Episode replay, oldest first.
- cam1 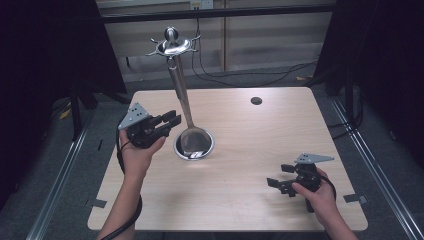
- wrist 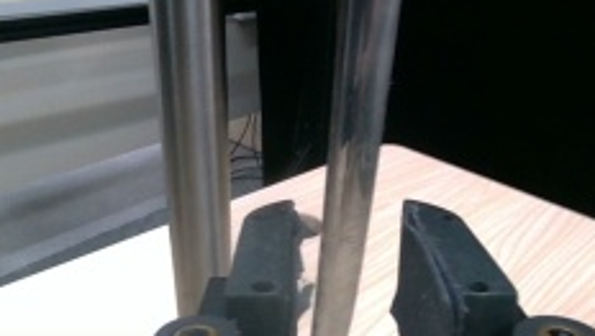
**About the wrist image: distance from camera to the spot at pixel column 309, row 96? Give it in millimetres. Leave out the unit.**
1455

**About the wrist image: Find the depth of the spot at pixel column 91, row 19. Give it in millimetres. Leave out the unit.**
1035

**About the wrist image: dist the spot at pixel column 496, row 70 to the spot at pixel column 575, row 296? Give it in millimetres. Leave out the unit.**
618

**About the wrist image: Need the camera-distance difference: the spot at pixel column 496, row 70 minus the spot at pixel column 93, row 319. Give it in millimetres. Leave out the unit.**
589

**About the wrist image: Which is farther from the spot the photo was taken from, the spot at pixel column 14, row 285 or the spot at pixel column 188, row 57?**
spot at pixel column 14, row 285

